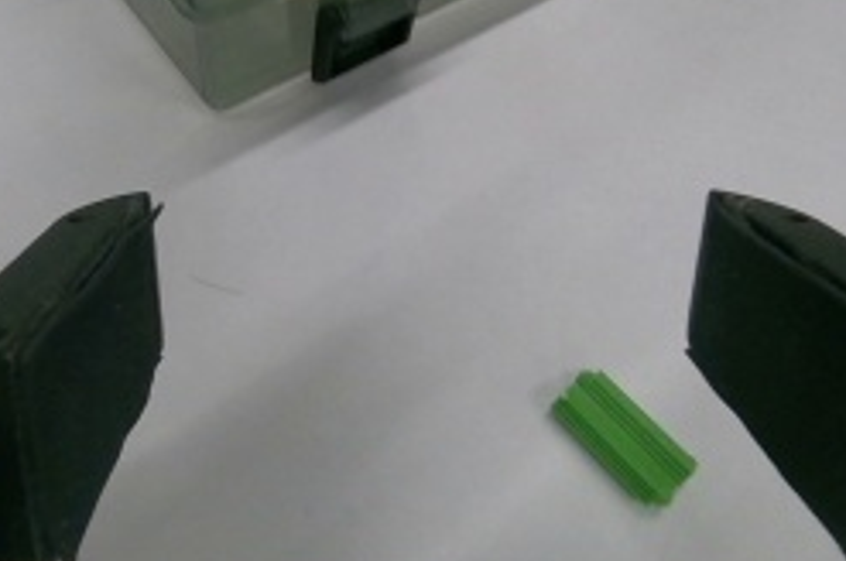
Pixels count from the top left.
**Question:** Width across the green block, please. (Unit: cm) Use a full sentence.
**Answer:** The green block is approximately 1.2 cm in width.

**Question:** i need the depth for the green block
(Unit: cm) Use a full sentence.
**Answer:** In this image, the depth of the green block is roughly 13.9 cm.

